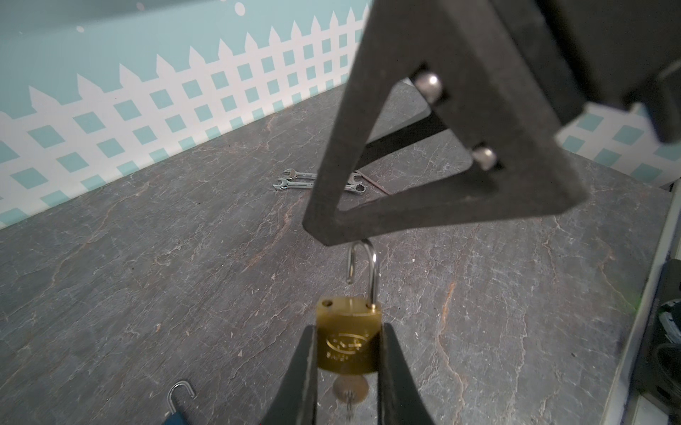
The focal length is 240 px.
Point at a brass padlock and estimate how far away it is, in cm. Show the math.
Pixel: (348, 316)
Endpoints: (316, 307), (380, 307)
Span in the image = 380 - 316 = 64 px
True span: about 2.5 cm
Distance = focal length * true span / span in the image = 240 * 2.5 / 64 = 9.4 cm
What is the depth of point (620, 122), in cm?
43.7
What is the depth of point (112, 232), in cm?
38.0
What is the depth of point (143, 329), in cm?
28.7
